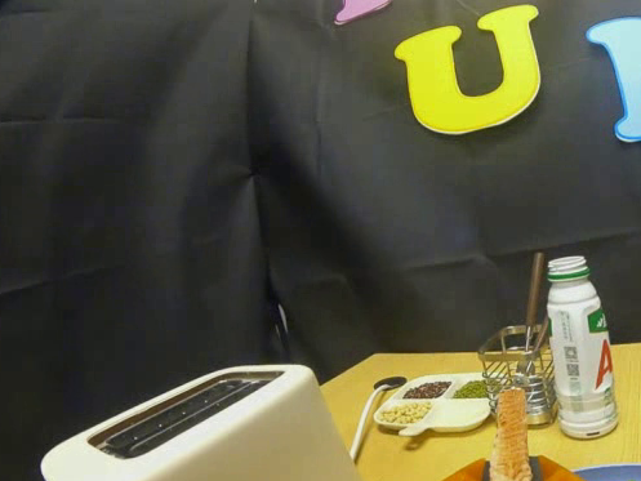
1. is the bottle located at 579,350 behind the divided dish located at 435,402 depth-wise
No.
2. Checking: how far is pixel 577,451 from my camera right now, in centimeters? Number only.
29.5
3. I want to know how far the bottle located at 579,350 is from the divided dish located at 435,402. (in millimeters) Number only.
226
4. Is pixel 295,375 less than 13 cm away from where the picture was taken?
No.
